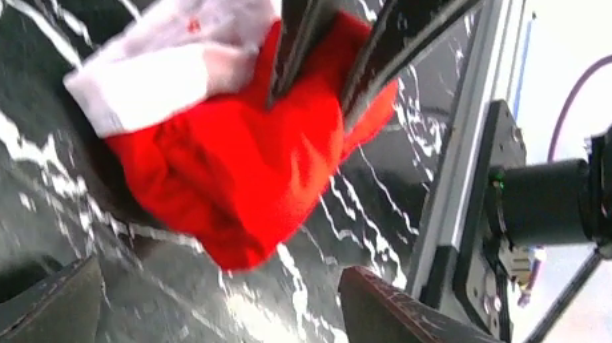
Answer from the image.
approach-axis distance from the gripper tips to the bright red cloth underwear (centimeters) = 2
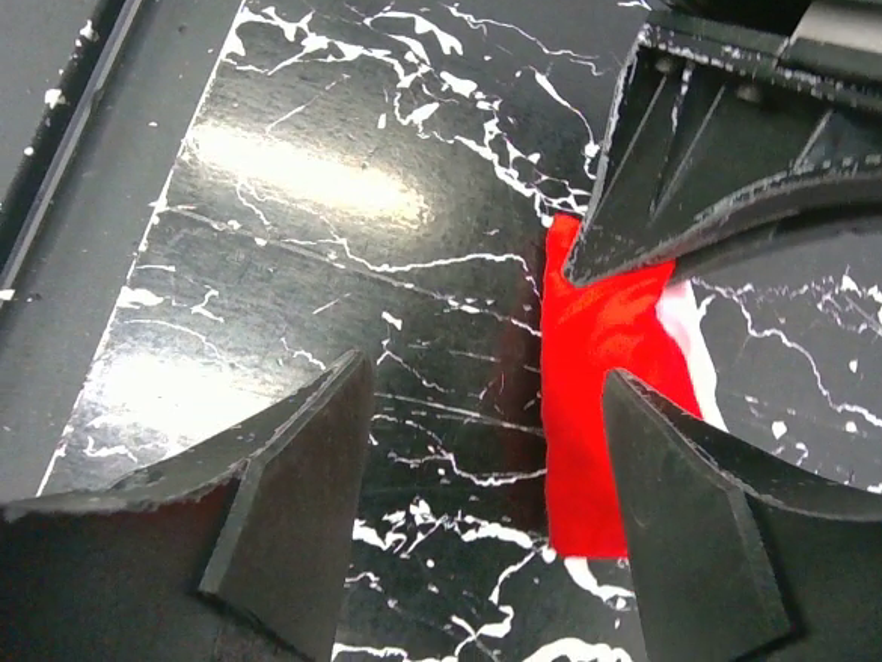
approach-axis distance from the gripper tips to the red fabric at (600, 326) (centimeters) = 3
